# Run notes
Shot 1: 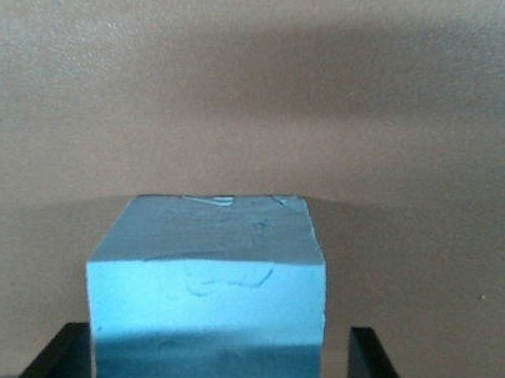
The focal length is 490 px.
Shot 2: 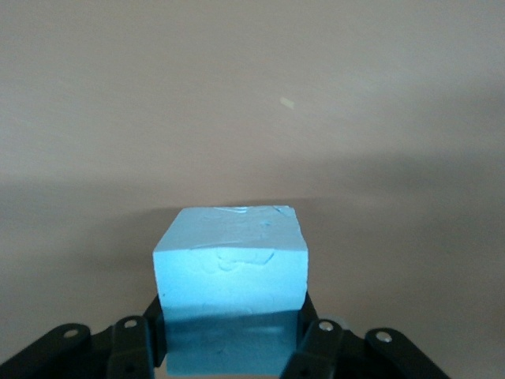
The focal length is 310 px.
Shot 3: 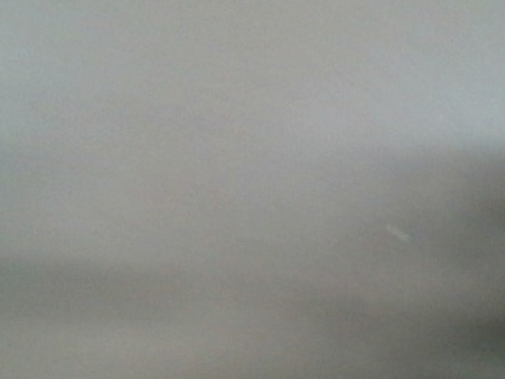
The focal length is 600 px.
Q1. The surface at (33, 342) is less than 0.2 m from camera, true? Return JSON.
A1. {"answer": false}

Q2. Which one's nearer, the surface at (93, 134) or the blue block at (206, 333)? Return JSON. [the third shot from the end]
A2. {"answer": "blue block at (206, 333)"}

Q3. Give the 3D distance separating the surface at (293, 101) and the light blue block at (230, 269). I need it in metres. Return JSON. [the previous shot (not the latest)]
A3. {"answer_m": 0.140}

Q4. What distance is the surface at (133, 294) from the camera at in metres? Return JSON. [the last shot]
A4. {"answer_m": 0.379}

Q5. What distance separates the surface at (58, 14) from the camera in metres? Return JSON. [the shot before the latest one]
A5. {"answer_m": 0.191}

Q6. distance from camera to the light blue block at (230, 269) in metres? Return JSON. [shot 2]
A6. {"answer_m": 0.125}

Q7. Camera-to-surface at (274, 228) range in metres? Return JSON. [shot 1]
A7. {"answer_m": 0.140}

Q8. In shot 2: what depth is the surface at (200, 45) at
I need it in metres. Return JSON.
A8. {"answer_m": 0.204}

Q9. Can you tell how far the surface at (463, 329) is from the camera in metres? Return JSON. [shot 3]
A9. {"answer_m": 0.392}

